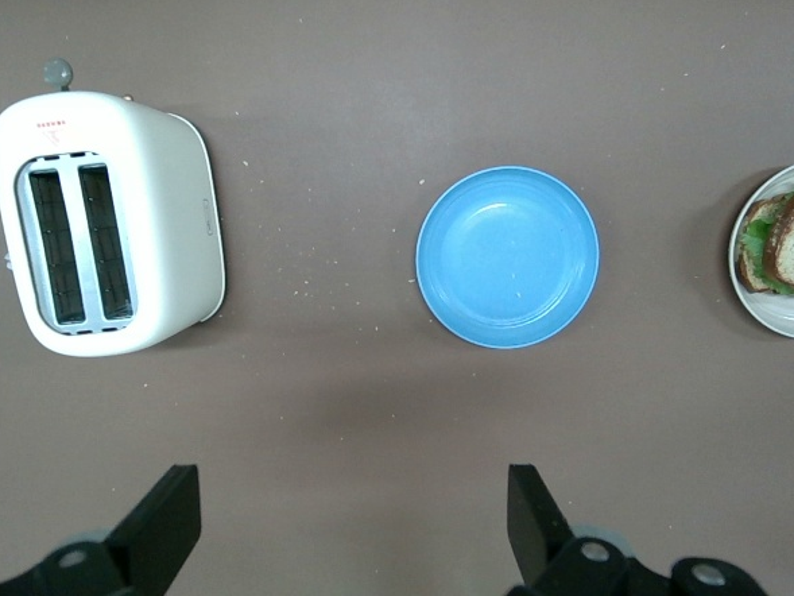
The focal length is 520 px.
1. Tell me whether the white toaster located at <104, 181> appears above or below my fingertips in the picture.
The white toaster located at <104, 181> appears above the fingertips in the picture.
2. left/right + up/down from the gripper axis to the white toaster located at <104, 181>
The sideways and vertical offset from the gripper's axis to the white toaster located at <104, 181> is 239 mm to the left and 121 mm up.
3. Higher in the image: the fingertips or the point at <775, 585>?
The fingertips are higher in the image.
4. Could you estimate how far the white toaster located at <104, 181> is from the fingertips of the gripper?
From the end effector fingertips to the white toaster located at <104, 181> it is 404 mm.
